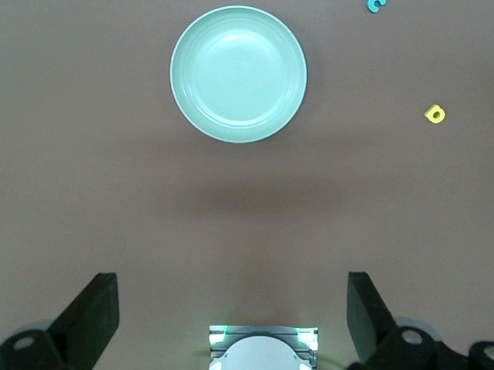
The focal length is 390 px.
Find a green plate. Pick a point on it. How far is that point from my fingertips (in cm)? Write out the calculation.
Where the fingertips would meet: pixel (234, 280), depth ≈ 16.4 cm
Green plate: pixel (238, 68), depth ≈ 57.8 cm
Forward = object depth − fingertip depth = 57.8 − 16.4 = 41.4 cm
Right of the fingertips ≈ -1.9 cm
Down from the fingertips ≈ -15.9 cm
Distance = √(forward² + right² + down²) = √(41.4² + (-1.9)² + (-15.9)²) = 44.4 cm
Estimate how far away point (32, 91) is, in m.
0.60
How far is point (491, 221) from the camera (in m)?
0.64
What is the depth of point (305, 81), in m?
0.56
